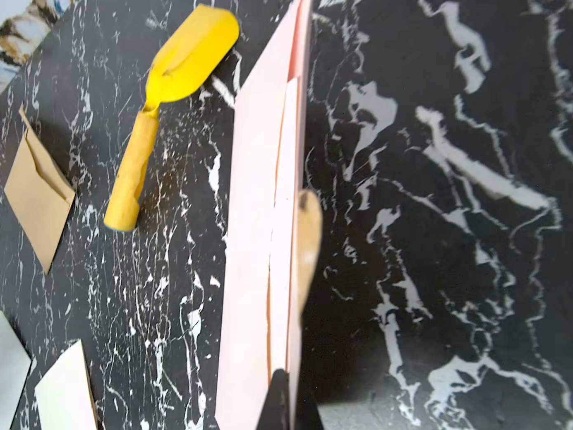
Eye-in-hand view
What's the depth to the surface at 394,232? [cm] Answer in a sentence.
It's roughly 15.0 centimeters from the lens.

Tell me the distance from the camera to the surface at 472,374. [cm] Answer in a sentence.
Its depth is about 12.5 centimeters.

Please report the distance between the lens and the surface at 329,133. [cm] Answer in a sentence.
It's about 17.7 centimeters away.

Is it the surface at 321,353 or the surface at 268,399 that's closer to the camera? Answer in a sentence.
The surface at 268,399 is in front.

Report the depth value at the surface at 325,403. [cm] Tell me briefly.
Somewhere near 15.7 centimeters.

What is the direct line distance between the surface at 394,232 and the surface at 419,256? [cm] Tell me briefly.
Estimated: 1.7 centimeters.

